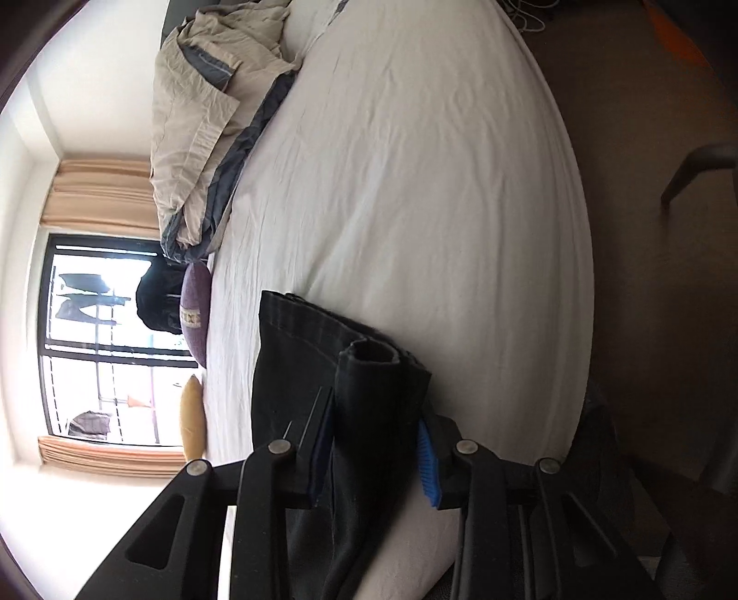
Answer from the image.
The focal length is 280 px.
how far is it the spot at x=192, y=425 to the rumpled beige duvet at x=203, y=106 110.8 cm
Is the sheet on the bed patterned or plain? The sheet is plain, with some soft wrinkles across it.
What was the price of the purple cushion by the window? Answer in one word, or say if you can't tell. Unknown
How far do you reckon the spot at pixel x=154, y=417 is from the purple cushion at x=196, y=319? 320.0 cm
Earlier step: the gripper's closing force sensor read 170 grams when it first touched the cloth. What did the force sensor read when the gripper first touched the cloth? The force sensor read 170 grams at first touch.
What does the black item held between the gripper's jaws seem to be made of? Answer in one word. Fabric
